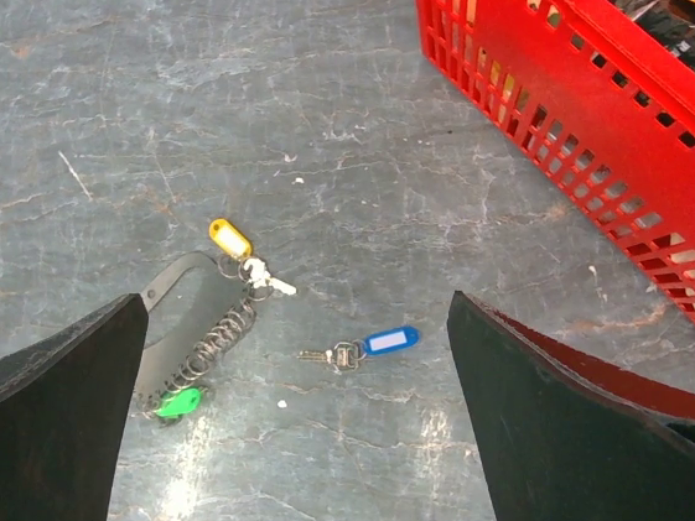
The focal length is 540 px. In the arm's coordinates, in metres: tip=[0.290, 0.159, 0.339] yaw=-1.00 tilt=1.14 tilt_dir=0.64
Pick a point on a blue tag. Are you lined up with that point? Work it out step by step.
Blue tag: pixel (383, 342)
Where the gripper would land, going straight down: (358, 356)
Gap right in the picture ≈ 0.021 m
Gap up in the picture ≈ 0.011 m
Picture right, in the arm's axes = (cos(yaw), sin(yaw)) = (cos(-1.00), sin(-1.00)) = (0.540, -0.841)
Picture up, in the arm's axes = (-sin(yaw), cos(yaw)) = (0.841, 0.540)
Move = gap right * picture right + gap up * picture up = 0.021 * (0.540, -0.841) + 0.011 * (0.841, 0.540) = (0.021, -0.012) m
Goal = tip + move = (0.290, 0.159) + (0.021, -0.012) = (0.311, 0.147) m
Length of the move = sqrt(0.021^2 + (-0.012)^2) = 0.024 m
Lined up (within 0.02 m)? 0.024 >= 0.02, so no
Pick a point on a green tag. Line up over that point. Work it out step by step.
Green tag: pixel (182, 402)
Where the gripper would land, going straight down: (358, 356)
Gap right in the picture ≈ -0.151 m
Gap up in the picture ≈ -0.037 m
Picture right, in the arm's axes = (cos(yaw), sin(yaw)) = (cos(-1.00), sin(-1.00)) = (0.540, -0.841)
Picture up, in the arm's axes = (-sin(yaw), cos(yaw)) = (0.841, 0.540)
Move = gap right * picture right + gap up * picture up = -0.151 * (0.540, -0.841) + (-0.037) * (0.841, 0.540) = (-0.113, 0.107) m
Goal = tip + move = (0.290, 0.159) + (-0.113, 0.107) = (0.177, 0.266) m
Length of the move = sqrt((-0.113)^2 + 0.107^2) = 0.156 m
Lined up to begin with (within 0.02 m)? 0.156 >= 0.02, so no
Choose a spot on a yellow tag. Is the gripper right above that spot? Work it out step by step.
Yellow tag: pixel (226, 236)
Where the gripper would land, going straight down: (358, 356)
Gap right in the picture ≈ -0.118 m
Gap up in the picture ≈ 0.110 m
Picture right, in the arm's axes = (cos(yaw), sin(yaw)) = (cos(-1.00), sin(-1.00)) = (0.540, -0.841)
Picture up, in the arm's axes = (-sin(yaw), cos(yaw)) = (0.841, 0.540)
Move = gap right * picture right + gap up * picture up = -0.118 * (0.540, -0.841) + 0.110 * (0.841, 0.540) = (0.029, 0.159) m
Goal = tip + move = (0.290, 0.159) + (0.029, 0.159) = (0.319, 0.318) m
Length of the move = sqrt(0.029^2 + 0.159^2) = 0.162 m
Lined up (within 0.02 m)? 0.162 >= 0.02, so no
